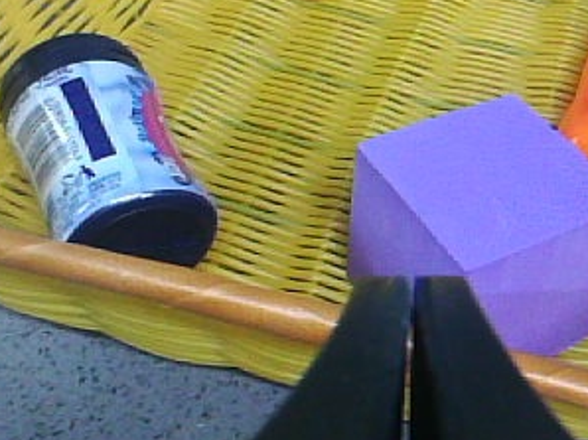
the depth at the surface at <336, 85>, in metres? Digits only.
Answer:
0.404
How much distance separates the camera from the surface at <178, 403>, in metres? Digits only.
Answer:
0.306
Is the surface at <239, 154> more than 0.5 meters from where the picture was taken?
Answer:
no
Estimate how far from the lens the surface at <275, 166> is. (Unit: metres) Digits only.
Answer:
0.369
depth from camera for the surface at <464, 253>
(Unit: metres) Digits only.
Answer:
0.262
